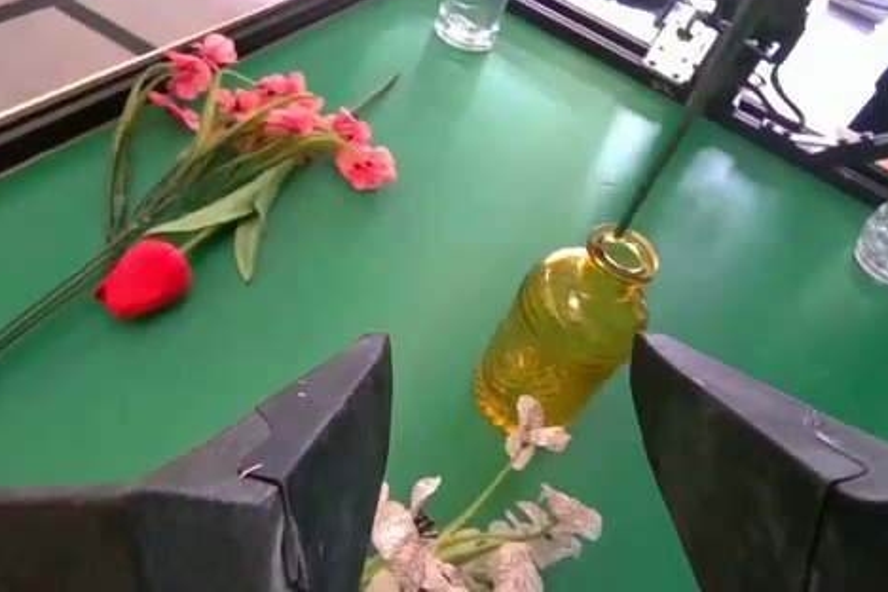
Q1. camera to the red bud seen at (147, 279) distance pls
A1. ~31.6 cm

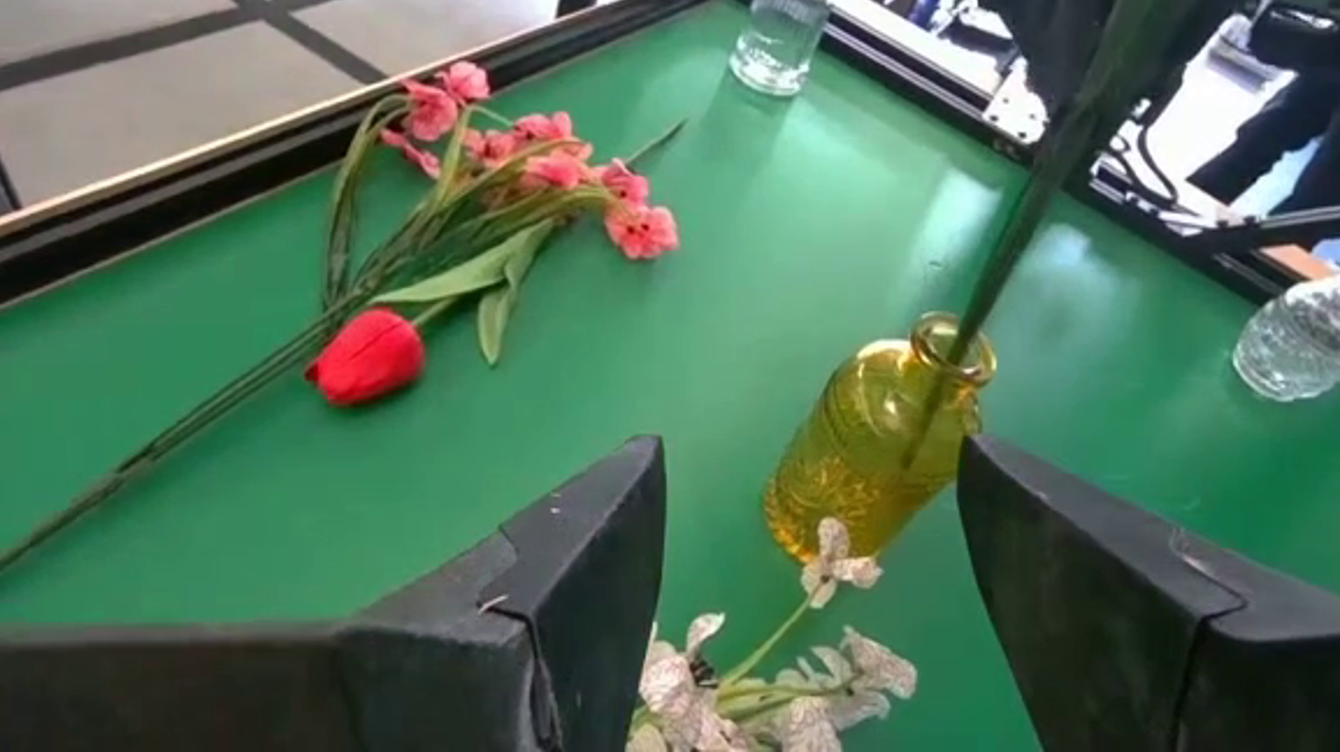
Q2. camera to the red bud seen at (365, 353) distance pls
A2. ~31.6 cm

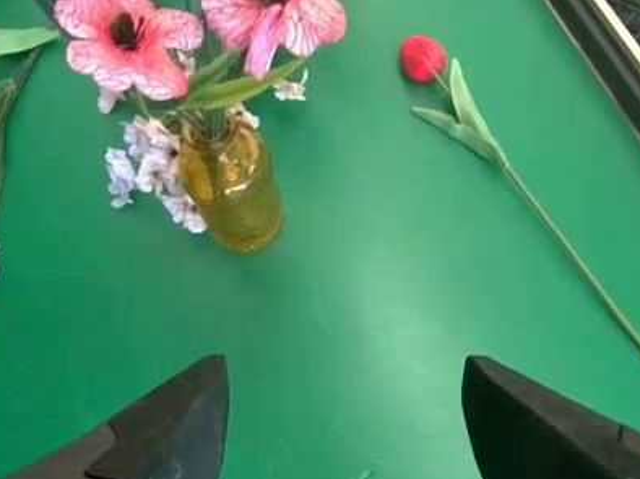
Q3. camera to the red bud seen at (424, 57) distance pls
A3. ~45.1 cm

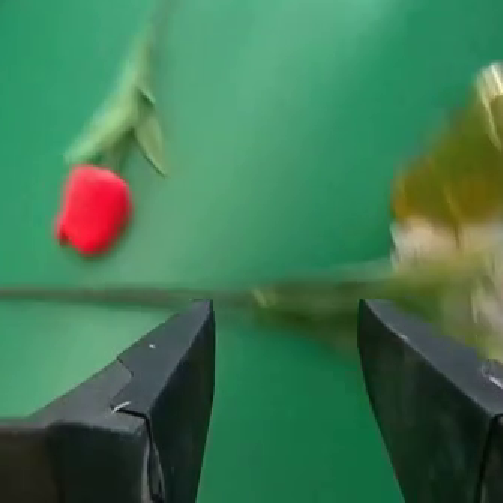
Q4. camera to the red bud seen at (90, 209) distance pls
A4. ~25.5 cm

